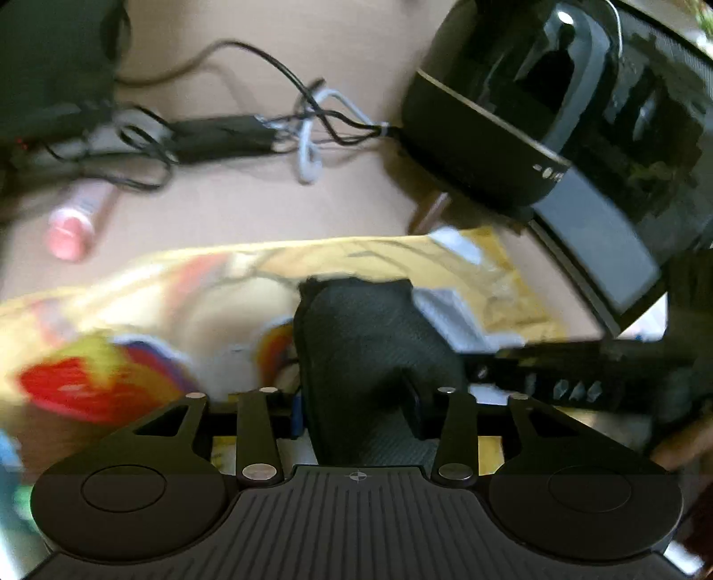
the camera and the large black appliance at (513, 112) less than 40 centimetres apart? yep
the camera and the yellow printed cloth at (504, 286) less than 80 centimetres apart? yep
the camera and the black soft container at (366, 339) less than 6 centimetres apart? nope
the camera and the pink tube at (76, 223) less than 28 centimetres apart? yep
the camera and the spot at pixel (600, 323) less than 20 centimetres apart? nope
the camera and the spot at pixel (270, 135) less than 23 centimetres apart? nope
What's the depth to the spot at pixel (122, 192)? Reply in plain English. I'd say 22.9 centimetres.
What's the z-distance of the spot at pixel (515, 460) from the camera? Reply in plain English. About 6.0 centimetres from the camera.
